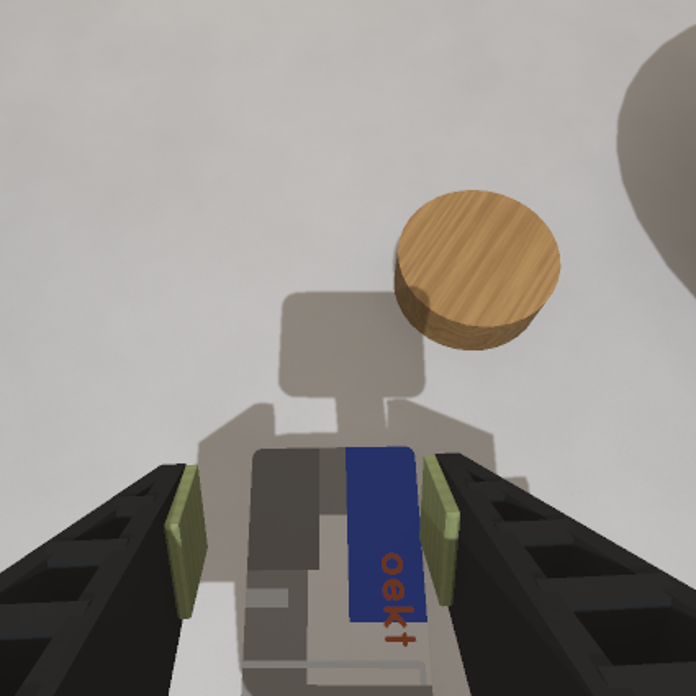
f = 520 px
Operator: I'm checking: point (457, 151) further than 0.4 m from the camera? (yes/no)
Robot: no
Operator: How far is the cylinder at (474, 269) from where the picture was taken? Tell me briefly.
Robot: The z-distance from the camera to the cylinder at (474, 269) is 0.178 m.
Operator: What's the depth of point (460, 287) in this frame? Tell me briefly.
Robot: The distance between the lens and point (460, 287) is 0.175 m.
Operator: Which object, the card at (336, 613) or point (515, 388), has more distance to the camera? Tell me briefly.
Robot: Of the two, the card at (336, 613) and point (515, 388), the farther is point (515, 388).
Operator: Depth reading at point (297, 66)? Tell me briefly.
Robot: Point (297, 66) has a depth from the camera of 0.244 m.
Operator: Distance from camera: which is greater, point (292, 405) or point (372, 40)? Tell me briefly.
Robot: Checking point (292, 405) against point (372, 40), the farther from the camera turns out to be point (372, 40).
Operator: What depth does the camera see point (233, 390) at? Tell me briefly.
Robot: Point (233, 390) has a depth from the camera of 0.184 m.
